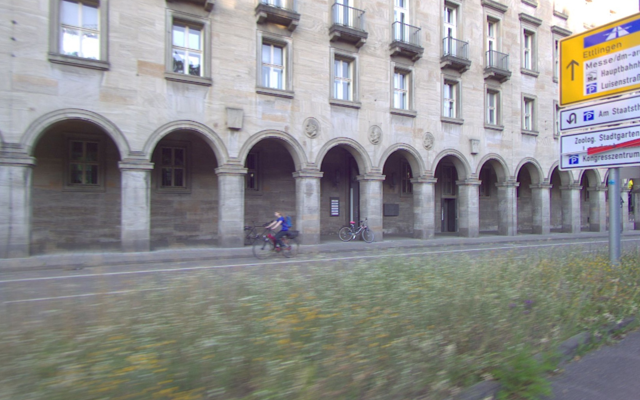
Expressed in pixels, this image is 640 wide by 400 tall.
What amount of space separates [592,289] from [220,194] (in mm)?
12640

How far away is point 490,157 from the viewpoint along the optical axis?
2437cm

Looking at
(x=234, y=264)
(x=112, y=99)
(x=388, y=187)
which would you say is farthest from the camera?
(x=388, y=187)

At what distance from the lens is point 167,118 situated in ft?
46.7

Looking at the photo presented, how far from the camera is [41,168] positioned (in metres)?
15.1

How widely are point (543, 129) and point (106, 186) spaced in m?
27.0

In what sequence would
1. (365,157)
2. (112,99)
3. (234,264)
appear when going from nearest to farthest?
(234,264) < (112,99) < (365,157)

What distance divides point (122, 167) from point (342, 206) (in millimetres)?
12314

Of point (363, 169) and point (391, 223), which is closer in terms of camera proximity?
point (363, 169)

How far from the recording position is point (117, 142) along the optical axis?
1335cm

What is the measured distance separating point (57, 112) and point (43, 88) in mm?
834

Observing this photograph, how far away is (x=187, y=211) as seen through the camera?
17.9 m

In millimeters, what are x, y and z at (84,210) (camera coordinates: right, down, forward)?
(-9971, 415, 15769)

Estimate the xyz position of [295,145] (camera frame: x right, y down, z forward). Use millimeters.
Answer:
(-1090, -2332, 16942)

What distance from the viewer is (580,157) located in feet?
28.0

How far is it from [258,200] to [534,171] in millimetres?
19119

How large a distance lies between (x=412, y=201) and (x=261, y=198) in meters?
8.33

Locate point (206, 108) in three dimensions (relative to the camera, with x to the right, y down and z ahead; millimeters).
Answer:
(-4500, -3489, 14982)

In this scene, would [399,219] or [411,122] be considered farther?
[399,219]

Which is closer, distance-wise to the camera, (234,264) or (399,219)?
(234,264)

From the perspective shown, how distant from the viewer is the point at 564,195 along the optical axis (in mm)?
28234

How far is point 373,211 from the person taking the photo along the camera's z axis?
19.2 m

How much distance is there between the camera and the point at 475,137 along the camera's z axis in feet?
74.7
